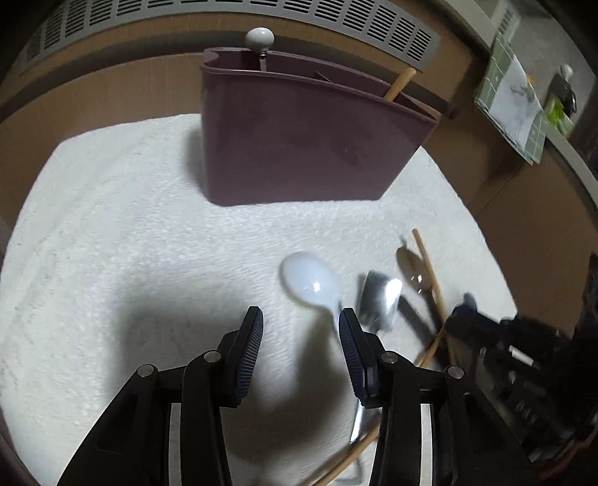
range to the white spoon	0.156 m
